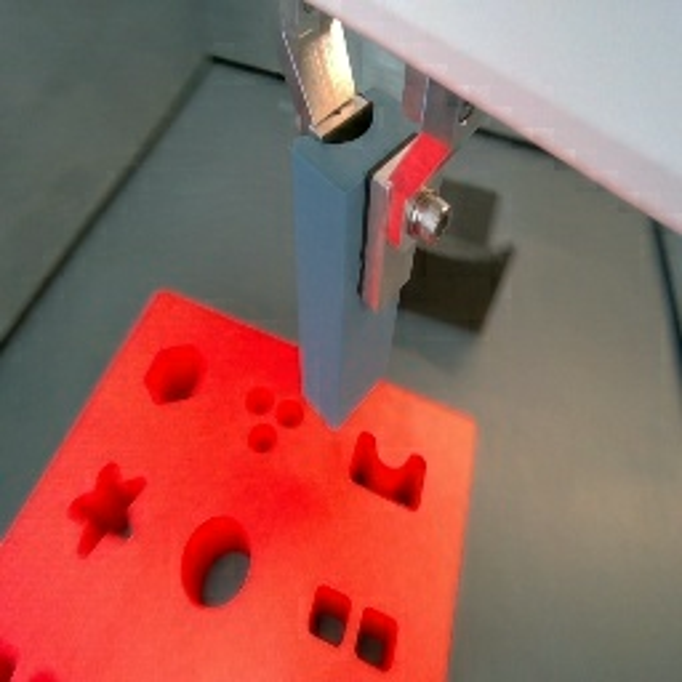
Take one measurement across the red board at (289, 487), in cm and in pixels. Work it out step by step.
Actual size: about 24.3 cm
Edges: (38, 487), (470, 487)
Apparent size = 470 - 38 = 432 px
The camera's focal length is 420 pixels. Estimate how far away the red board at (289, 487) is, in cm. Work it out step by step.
Distance from the camera = focal length * actual size / apparent size = 420 * 24.3 / 432 = 23.6 cm
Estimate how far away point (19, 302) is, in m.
0.339
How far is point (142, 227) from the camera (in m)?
0.395
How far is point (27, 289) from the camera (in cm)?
34.6
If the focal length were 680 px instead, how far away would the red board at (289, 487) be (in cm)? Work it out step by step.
Distance from the camera = focal length * actual size / apparent size = 680 * 24.3 / 432 = 38.2 cm
